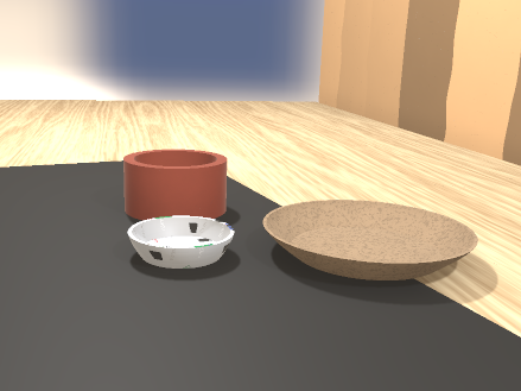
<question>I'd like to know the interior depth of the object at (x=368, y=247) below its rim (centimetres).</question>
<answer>1.8 cm.</answer>
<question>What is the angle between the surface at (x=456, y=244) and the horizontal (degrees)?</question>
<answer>42°.</answer>
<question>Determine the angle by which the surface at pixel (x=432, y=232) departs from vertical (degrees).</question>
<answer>50°.</answer>
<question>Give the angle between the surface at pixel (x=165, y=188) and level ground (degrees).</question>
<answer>90°.</answer>
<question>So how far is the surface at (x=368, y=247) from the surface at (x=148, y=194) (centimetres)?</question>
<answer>18.9 cm.</answer>
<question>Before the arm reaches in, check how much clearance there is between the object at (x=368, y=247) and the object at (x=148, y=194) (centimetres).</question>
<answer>6.5 cm.</answer>
